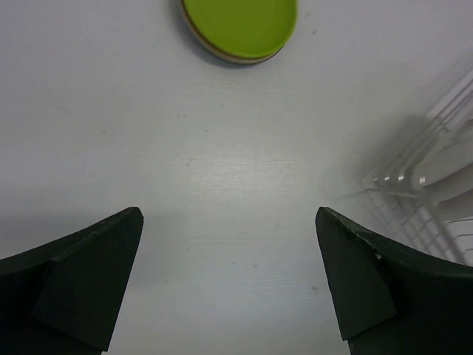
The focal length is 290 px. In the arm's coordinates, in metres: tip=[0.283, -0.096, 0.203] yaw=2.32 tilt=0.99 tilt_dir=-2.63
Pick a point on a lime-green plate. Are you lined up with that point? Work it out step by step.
Lime-green plate: pixel (238, 22)
Where the gripper would land if lowered straight down: (178, 205)
Error right in the picture ~ 0.068 m
Error up in the picture ~ 0.223 m
Picture right, in the arm's axes = (cos(yaw), sin(yaw)) = (cos(2.32), sin(2.32)) = (-0.681, 0.732)
Picture up, in the arm's axes = (-sin(yaw), cos(yaw)) = (-0.732, -0.681)
Move = error right * picture right + error up * picture up = 0.068 * (-0.681, 0.732) + 0.223 * (-0.732, -0.681) = (-0.210, -0.102) m
Goal = tip + move = (0.283, -0.096) + (-0.210, -0.102) = (0.073, -0.198) m
Distance to move = sqrt((-0.210)**2 + (-0.102)**2) = 0.233 m
Lined up (within 0.02 m)? 0.233 >= 0.02, so no
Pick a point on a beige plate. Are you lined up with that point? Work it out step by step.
Beige plate: pixel (222, 54)
Where the gripper would land if lowered straight down: (178, 205)
Error right in the picture ~ 0.047 m
Error up in the picture ~ 0.179 m
Picture right, in the arm's axes = (cos(yaw), sin(yaw)) = (cos(2.32), sin(2.32)) = (-0.681, 0.732)
Picture up, in the arm's axes = (-sin(yaw), cos(yaw)) = (-0.732, -0.681)
Move = error right * picture right + error up * picture up = 0.047 * (-0.681, 0.732) + 0.179 * (-0.732, -0.681) = (-0.163, -0.087) m
Goal = tip + move = (0.283, -0.096) + (-0.163, -0.087) = (0.120, -0.183) m
Distance to move = sqrt((-0.163)**2 + (-0.087)**2) = 0.185 m
Lined up (within 0.02 m)? 0.185 >= 0.02, so no
